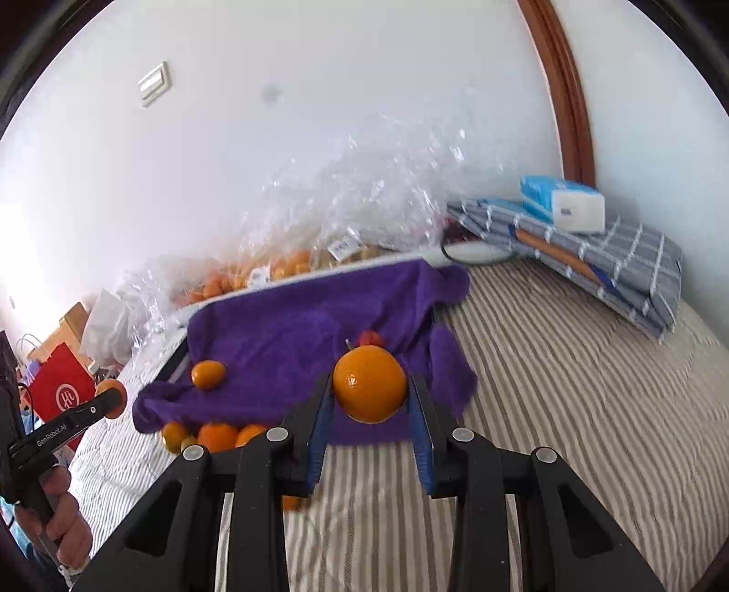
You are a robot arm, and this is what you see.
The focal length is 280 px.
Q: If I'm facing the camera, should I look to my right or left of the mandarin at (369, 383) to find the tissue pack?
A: left
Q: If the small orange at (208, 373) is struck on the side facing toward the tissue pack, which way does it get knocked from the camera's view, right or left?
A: left
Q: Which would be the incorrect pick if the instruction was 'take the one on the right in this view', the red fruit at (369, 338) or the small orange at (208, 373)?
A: the small orange
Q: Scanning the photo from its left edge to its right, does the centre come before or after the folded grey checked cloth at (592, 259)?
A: before
